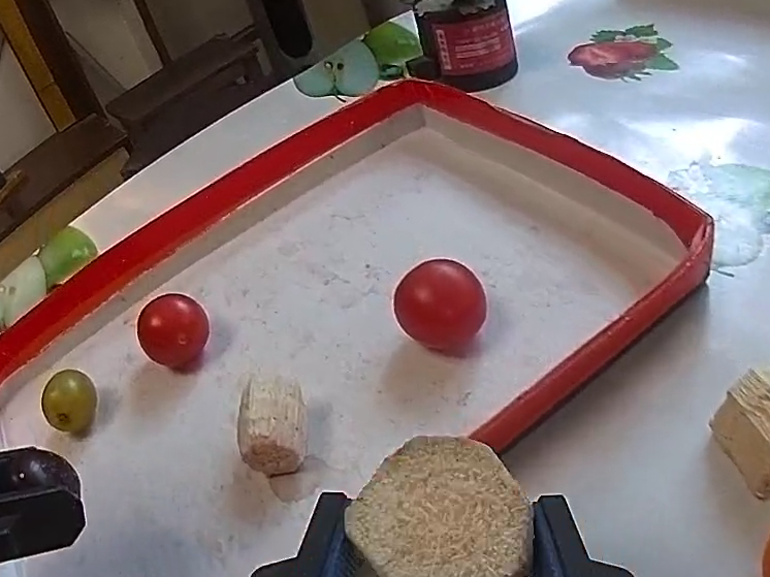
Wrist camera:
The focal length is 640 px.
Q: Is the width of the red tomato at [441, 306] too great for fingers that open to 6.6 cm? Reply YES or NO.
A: NO
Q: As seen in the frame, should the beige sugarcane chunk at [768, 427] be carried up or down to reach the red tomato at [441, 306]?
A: up
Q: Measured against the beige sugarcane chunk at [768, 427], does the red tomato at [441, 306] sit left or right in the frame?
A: left
